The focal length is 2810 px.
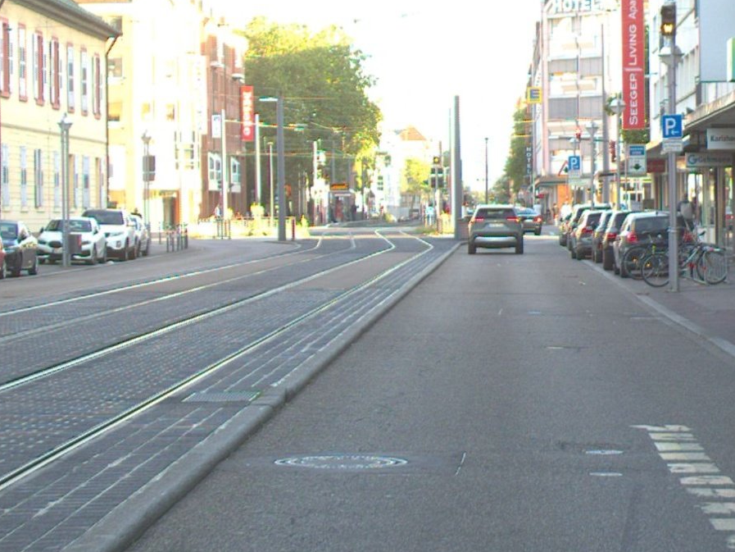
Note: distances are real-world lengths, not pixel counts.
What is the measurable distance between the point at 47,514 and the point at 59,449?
3.79 metres

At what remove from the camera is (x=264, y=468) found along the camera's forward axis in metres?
16.1

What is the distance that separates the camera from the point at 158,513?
1310cm

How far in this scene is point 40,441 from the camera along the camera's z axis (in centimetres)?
1737

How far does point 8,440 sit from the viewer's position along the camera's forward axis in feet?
57.3

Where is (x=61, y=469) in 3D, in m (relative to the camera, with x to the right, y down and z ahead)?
(-1.67, 1.05, 15.43)

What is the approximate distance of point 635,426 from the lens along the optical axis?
64.1 ft

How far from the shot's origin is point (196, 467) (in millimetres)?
15359

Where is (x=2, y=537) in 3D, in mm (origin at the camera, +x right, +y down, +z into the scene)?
(-1597, 1137, 12410)

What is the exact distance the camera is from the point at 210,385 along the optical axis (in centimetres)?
2264

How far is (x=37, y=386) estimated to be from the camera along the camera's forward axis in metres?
23.1

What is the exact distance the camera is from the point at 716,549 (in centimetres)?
1258

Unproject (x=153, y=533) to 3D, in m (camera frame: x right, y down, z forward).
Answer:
(-0.95, 1.14, 12.55)

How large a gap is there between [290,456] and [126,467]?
170 centimetres
